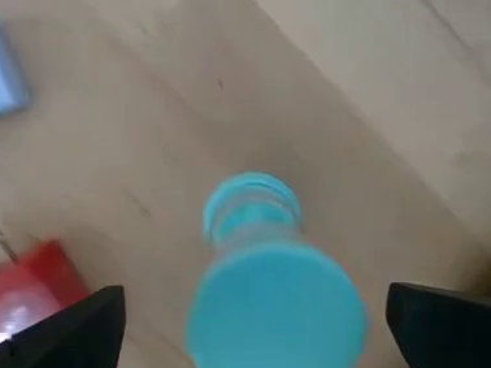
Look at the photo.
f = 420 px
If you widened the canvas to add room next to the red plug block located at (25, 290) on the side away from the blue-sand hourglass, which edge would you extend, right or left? left
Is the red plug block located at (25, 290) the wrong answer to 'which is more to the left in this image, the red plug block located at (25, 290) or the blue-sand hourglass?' no
